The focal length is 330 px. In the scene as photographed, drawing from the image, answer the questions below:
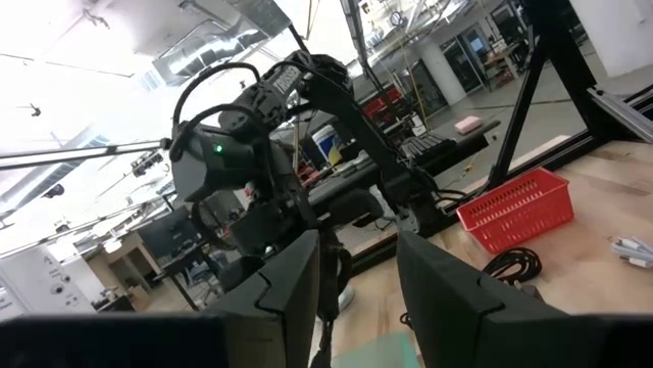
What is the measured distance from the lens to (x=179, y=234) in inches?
146.46

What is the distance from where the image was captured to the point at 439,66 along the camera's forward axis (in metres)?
4.369

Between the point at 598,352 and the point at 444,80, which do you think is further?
the point at 444,80

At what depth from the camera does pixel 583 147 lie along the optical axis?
0.658 meters

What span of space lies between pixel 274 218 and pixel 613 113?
597mm

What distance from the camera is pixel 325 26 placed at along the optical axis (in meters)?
3.740

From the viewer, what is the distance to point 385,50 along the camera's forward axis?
14.174 feet

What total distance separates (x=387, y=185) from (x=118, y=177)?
457.1 cm

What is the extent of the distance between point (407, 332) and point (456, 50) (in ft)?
15.183

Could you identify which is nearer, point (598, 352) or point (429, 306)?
point (598, 352)

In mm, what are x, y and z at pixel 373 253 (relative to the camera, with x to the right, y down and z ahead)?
(116, 171, 861)

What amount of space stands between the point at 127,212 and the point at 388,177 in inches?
181.29

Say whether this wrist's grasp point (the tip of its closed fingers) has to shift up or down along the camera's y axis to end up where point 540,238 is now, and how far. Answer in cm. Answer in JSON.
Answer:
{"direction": "down", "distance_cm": 6.3}

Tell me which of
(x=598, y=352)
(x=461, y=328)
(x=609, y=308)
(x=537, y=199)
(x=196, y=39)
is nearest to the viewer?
(x=598, y=352)

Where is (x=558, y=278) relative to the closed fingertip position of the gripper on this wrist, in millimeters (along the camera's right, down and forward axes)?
(288, 99, 315)

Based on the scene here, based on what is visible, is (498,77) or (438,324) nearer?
(438,324)

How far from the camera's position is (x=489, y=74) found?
4381 millimetres

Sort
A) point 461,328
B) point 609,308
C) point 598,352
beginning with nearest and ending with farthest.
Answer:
point 598,352, point 461,328, point 609,308

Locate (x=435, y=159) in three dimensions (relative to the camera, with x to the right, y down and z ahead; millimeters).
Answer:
(303, -78, 947)

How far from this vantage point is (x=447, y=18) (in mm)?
4311

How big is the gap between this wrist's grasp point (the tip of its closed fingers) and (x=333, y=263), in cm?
24.6

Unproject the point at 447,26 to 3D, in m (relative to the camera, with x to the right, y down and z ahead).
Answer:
(1.557, -2.122, 4.327)

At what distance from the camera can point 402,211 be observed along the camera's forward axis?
71.8cm

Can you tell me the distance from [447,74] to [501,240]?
434.6cm

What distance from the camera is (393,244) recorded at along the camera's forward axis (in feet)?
2.750

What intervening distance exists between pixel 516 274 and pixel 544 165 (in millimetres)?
325

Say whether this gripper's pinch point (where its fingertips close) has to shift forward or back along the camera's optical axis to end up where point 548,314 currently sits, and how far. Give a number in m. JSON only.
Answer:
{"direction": "back", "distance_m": 0.055}
